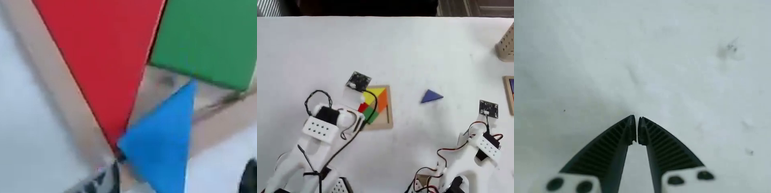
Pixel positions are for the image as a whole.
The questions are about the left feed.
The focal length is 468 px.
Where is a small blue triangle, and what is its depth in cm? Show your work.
Pixel: (162, 144)
Edges: (119, 141), (188, 149)
Size in the image = √((188 − 119)² + (149 − 141)²) = 69 px
Actual size ≈ 2.3 cm
Distance = focal length × actual size / size in the image = 468 × 2.3 / 69 = 15.6 cm
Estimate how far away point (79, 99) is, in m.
0.161
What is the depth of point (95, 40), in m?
0.157
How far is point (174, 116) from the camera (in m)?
0.152
